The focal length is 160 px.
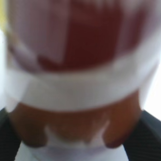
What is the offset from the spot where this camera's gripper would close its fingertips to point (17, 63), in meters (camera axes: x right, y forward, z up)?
(-0.054, 0.033, 0.037)

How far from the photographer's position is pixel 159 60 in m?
0.174

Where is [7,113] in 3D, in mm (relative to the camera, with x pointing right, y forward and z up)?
(-42, 93, -19)

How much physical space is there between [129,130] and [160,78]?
0.084 meters

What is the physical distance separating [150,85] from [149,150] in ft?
0.299

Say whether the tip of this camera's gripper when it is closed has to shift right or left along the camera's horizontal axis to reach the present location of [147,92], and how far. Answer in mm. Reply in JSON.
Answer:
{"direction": "right", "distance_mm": 67}

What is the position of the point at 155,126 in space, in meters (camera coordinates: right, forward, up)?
(0.036, 0.083, -0.022)

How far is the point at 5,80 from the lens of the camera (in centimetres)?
14.3

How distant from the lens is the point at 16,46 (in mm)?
159

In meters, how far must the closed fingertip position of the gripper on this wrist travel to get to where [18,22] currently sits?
0.097

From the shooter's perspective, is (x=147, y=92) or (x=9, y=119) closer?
(x=9, y=119)

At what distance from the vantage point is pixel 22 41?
156 mm

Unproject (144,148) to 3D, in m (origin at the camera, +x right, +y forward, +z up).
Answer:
(0.031, 0.084, -0.033)

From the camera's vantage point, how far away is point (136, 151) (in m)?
0.093

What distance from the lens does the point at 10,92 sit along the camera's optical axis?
0.138 m

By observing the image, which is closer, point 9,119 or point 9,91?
point 9,119

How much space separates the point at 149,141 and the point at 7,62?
0.133m

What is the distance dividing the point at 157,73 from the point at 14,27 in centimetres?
14.6

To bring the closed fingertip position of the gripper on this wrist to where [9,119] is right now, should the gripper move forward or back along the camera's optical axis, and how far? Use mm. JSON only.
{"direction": "back", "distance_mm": 31}

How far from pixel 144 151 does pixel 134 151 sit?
0.012 m

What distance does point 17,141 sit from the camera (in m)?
0.102

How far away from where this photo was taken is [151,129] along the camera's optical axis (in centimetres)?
8.0

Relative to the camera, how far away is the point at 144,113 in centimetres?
9.5

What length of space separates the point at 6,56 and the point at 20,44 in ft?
0.057
